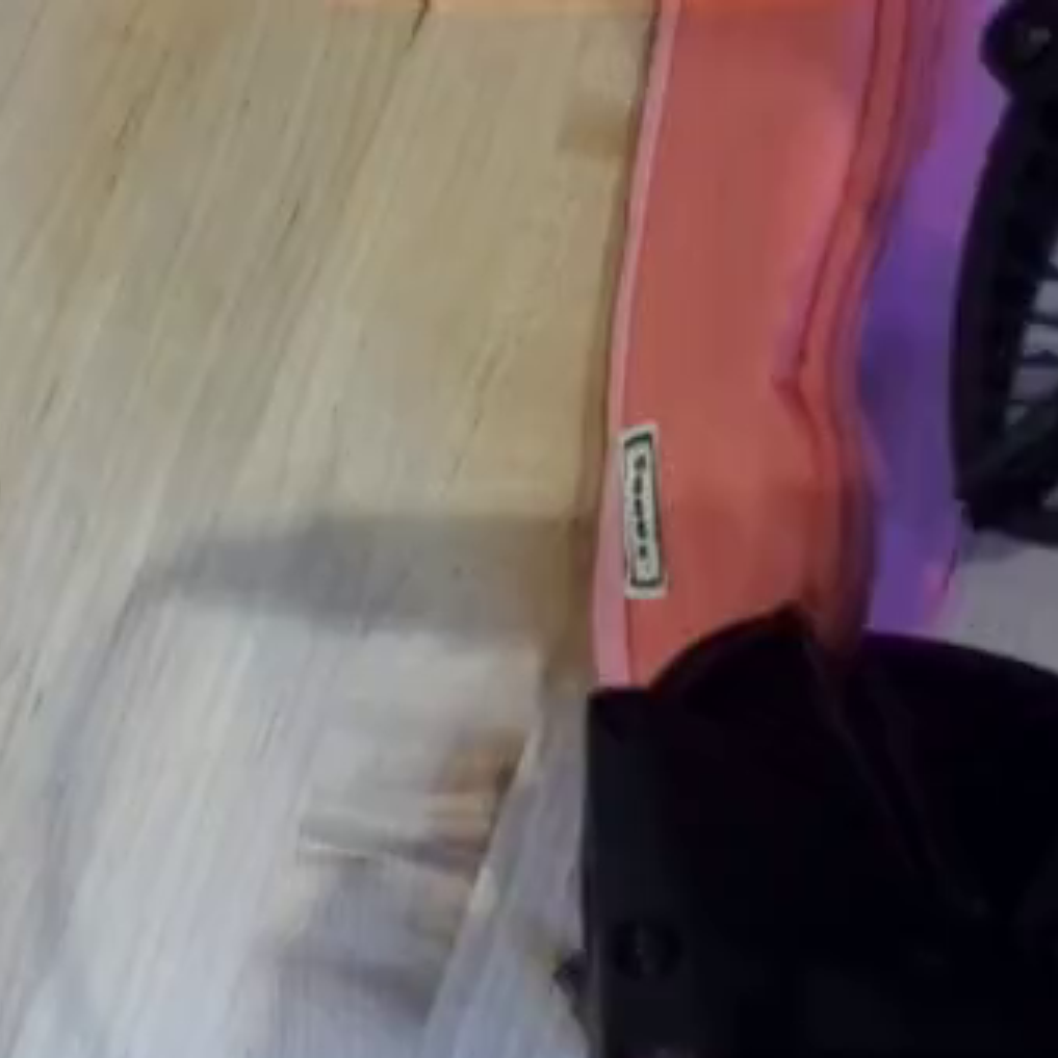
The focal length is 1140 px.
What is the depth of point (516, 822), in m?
0.280
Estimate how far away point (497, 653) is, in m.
0.284
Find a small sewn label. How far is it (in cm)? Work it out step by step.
Position in the image: (641, 438)
Opposite edges: (638, 425), (646, 597)
Size in the image = √((646 - 638)² + (597 - 425)²) = 172 px
Real size ≈ 3.5 cm
Depth = focal length × real size / size in the image = 1140 × 3.5 / 172 = 23.2 cm
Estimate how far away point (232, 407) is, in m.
0.287
